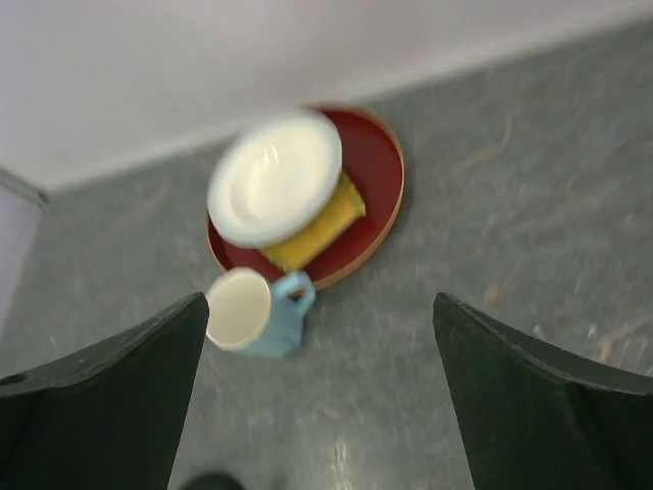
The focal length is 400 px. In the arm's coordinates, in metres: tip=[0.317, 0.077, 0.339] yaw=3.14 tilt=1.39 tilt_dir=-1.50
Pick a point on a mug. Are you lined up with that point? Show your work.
Mug: at (255, 319)
Where the gripper would land if lowered vertically: (441, 406)
Error right in the picture ≈ -0.155 m
Error up in the picture ≈ 0.078 m
Picture right, in the arm's axes = (cos(yaw), sin(yaw)) = (cos(3.14), sin(3.14)) = (-1.000, 0.002)
Picture up, in the arm's axes = (-sin(yaw), cos(yaw)) = (-0.002, -1.000)
Move = error right · picture right + error up · picture up = -0.155 · (-1.000, 0.002) + 0.078 · (-0.002, -1.000) = (0.155, -0.078) m
Target = tip + move = (0.317, 0.077) + (0.155, -0.078) = (0.472, -0.001) m
Length of the move = √(0.155² + (-0.078)²) = 0.174 m
Lined up (within 0.02 m)? 0.174 ≥ 0.02, so no
